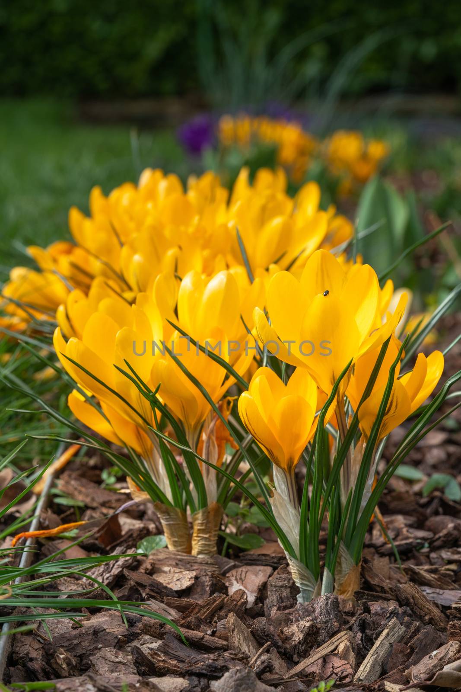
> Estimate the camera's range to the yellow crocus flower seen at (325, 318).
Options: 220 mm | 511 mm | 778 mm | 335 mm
335 mm
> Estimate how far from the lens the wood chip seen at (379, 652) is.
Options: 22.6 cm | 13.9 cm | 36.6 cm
36.6 cm
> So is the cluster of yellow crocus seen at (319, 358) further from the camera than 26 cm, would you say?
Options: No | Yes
Yes
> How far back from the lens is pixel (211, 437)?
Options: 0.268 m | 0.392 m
0.392 m
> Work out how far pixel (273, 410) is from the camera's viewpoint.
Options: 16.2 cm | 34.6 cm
34.6 cm
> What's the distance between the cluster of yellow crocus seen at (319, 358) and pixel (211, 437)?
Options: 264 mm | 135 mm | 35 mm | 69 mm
69 mm
